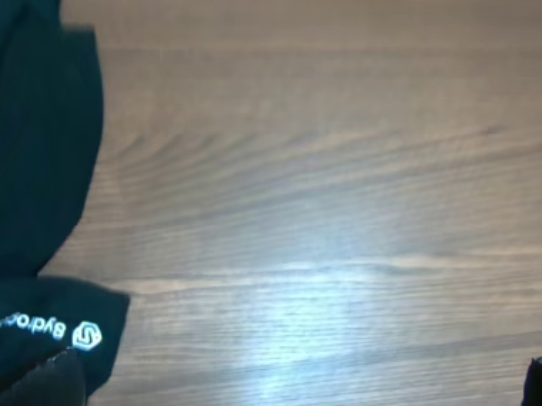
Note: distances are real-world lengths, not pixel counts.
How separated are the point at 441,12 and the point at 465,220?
0.24 m

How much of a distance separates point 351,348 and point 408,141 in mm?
194

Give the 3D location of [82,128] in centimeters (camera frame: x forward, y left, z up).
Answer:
(38.8, 15.2, 6.0)

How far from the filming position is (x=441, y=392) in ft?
1.10

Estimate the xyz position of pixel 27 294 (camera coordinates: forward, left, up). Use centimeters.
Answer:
(31.3, 15.8, -6.0)

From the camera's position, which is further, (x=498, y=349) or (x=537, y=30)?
(x=537, y=30)

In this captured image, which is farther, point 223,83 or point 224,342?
point 223,83

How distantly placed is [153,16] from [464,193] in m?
0.33

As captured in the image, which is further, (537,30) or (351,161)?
(537,30)

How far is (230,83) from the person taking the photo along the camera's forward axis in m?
0.43

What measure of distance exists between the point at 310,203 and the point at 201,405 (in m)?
0.17

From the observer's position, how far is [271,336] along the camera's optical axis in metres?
0.34

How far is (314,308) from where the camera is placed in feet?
1.16

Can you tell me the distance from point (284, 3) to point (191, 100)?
149 millimetres

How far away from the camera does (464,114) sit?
0.44 meters

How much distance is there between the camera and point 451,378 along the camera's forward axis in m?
0.34

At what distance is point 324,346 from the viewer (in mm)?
342

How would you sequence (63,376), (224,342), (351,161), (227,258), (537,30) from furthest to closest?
1. (537,30)
2. (351,161)
3. (227,258)
4. (224,342)
5. (63,376)

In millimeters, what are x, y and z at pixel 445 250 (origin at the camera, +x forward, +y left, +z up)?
(381, -148, -40)

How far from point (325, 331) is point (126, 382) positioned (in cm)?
14.5

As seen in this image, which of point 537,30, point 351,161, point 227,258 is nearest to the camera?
point 227,258

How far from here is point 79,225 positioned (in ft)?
1.19

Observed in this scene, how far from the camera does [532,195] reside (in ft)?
1.34
